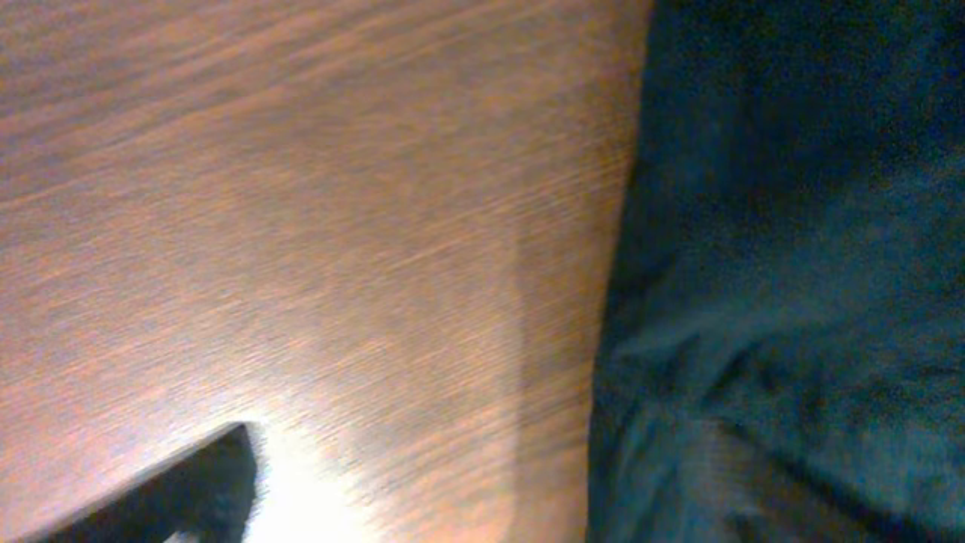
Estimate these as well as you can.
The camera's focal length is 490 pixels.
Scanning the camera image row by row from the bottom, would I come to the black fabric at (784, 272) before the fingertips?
no

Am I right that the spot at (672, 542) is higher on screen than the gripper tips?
no

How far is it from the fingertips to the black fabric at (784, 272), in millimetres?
145 mm

